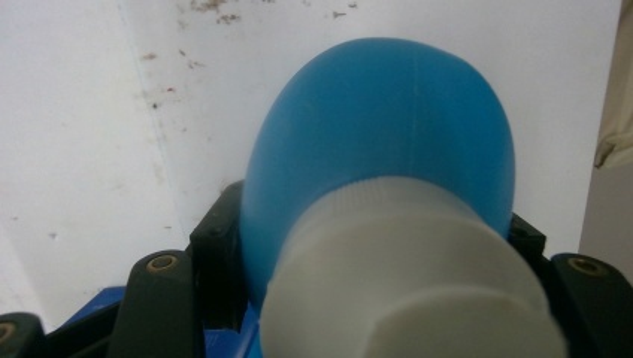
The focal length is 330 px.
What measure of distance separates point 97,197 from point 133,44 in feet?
0.385

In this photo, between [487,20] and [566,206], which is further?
[566,206]

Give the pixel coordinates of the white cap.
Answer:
[403, 282]

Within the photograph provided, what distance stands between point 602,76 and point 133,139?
0.994ft

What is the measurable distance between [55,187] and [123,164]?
59 millimetres

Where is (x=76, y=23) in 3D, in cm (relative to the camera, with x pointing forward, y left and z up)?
(19.9, 14.9, 9.7)

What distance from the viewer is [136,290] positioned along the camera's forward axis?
0.071 m

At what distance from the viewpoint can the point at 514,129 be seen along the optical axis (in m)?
0.206

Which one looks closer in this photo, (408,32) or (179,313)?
(179,313)

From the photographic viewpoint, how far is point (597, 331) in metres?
0.061

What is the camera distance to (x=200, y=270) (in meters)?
0.087

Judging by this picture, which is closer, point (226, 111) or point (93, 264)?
point (226, 111)

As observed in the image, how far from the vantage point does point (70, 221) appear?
0.250 meters

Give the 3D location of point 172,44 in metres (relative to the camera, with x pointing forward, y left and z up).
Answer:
(0.200, 0.090, 0.084)

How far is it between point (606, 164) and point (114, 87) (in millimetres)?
439

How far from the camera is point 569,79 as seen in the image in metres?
0.195

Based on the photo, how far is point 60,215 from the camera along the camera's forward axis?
24.9 centimetres

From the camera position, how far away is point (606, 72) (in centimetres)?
19.3
